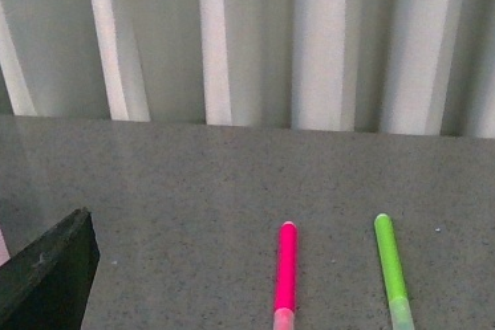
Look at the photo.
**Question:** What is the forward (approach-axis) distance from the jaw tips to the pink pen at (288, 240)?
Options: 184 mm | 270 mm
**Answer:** 270 mm

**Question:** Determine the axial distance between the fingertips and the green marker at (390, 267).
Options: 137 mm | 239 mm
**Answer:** 239 mm

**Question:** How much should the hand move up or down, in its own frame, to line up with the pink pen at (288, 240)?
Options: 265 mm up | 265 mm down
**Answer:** 265 mm down

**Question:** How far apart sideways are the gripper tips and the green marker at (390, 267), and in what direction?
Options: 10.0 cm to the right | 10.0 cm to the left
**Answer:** 10.0 cm to the right

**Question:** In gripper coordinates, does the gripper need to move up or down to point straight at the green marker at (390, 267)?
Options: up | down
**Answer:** down

